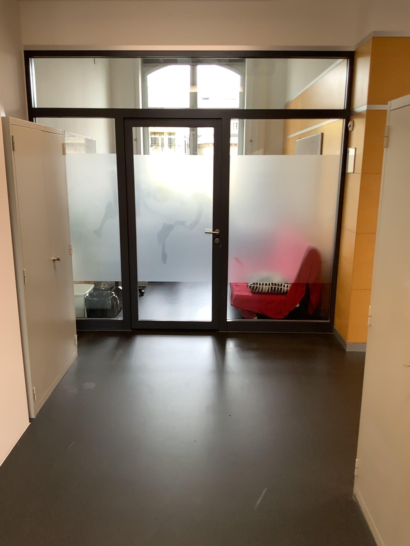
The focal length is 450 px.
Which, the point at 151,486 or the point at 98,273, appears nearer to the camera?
the point at 151,486

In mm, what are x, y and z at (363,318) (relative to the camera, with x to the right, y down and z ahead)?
(1390, 445, 3953)

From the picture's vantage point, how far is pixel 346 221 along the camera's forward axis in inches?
169

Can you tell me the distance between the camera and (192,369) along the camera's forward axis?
3727 millimetres

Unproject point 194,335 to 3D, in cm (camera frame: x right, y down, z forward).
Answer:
(-10, 67, 443)

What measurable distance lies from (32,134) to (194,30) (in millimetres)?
1969

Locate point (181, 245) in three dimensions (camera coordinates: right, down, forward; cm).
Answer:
(-22, -21, 445)

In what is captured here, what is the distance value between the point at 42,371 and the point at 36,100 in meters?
2.80

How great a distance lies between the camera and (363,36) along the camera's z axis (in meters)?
3.91

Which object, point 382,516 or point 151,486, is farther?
point 151,486

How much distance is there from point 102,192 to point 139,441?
8.12 ft

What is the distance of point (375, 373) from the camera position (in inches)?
79.4

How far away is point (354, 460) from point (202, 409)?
3.83ft

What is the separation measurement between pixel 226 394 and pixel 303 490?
3.51ft

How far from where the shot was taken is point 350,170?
13.8 ft

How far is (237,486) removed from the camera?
7.66 ft

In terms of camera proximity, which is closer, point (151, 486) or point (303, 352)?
point (151, 486)

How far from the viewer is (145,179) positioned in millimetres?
4316

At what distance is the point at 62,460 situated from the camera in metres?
2.53

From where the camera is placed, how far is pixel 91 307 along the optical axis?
473 centimetres

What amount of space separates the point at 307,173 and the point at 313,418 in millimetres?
2295

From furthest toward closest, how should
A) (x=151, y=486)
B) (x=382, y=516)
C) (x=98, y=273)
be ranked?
1. (x=98, y=273)
2. (x=151, y=486)
3. (x=382, y=516)

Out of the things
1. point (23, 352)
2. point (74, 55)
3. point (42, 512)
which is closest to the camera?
point (42, 512)
